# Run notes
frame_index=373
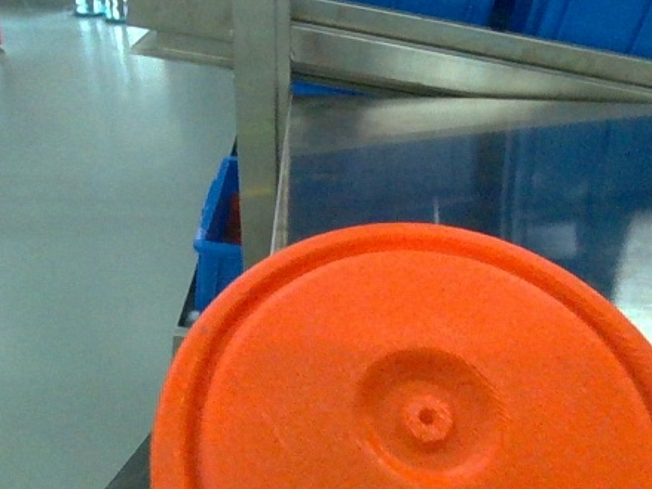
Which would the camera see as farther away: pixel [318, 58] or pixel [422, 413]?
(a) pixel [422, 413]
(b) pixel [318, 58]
(b) pixel [318, 58]
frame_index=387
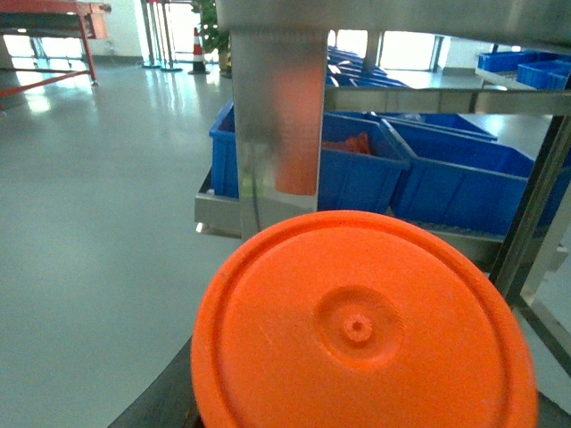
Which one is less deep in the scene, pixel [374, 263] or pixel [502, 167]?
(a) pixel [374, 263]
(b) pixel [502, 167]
(a) pixel [374, 263]
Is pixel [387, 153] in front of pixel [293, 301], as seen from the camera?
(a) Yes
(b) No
(b) No
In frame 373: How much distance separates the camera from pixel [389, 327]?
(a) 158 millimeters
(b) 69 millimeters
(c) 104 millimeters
(b) 69 millimeters
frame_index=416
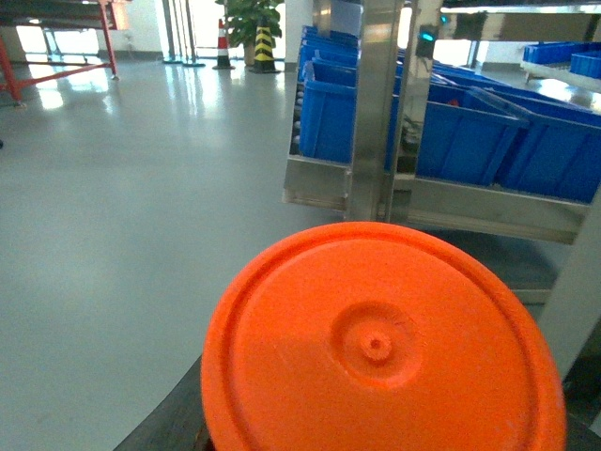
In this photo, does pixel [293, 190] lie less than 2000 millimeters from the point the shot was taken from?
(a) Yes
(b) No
(a) Yes
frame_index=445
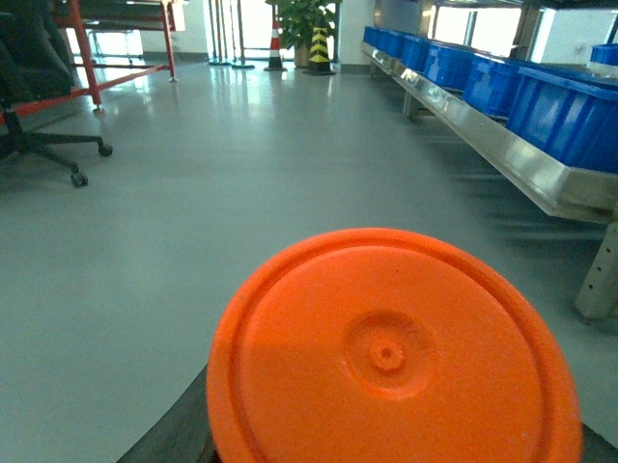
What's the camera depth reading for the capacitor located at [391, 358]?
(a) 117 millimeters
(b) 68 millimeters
(b) 68 millimeters
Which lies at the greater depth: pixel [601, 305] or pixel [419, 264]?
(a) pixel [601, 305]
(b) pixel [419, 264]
(a) pixel [601, 305]
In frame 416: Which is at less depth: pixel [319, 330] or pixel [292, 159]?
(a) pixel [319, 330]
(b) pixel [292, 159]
(a) pixel [319, 330]
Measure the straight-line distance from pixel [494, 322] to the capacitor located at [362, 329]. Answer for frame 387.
23 millimeters.
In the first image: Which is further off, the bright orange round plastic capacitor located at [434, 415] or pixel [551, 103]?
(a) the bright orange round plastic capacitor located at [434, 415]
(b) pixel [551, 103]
(b) pixel [551, 103]
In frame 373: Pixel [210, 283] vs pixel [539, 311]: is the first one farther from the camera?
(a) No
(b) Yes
(b) Yes
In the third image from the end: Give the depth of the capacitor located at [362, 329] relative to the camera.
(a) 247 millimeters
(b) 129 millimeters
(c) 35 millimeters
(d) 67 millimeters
(d) 67 millimeters
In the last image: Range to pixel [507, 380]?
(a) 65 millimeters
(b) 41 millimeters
(a) 65 millimeters
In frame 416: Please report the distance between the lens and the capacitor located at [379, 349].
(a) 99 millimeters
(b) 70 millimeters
(b) 70 millimeters
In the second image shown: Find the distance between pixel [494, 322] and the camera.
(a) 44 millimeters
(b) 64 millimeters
(b) 64 millimeters
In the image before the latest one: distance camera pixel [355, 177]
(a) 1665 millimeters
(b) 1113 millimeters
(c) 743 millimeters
(c) 743 millimeters
